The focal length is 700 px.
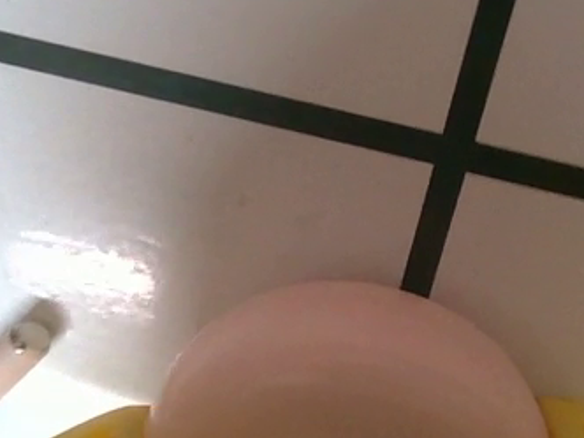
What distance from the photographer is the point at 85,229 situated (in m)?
0.095

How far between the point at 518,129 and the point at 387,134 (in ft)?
0.050

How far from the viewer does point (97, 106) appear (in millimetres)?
88

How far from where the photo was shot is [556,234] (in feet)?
0.274

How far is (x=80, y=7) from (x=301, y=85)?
0.028m

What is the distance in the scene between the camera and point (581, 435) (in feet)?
0.258

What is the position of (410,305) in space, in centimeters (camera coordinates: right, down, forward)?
(1.4, 1.0, 8.4)

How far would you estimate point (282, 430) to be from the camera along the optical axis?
77 millimetres

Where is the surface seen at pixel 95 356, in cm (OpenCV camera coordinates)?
(-2.8, 2.0, 10.3)

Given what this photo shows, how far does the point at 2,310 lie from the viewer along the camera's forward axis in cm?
10.3

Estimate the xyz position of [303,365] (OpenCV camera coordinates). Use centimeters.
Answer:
(0.1, 1.6, 7.8)

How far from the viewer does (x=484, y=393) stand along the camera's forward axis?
0.077 meters

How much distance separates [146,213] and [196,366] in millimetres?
22

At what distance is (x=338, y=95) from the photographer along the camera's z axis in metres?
0.082

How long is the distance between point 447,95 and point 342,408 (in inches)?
1.47

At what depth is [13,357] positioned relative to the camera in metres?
0.101

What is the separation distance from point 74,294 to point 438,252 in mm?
51
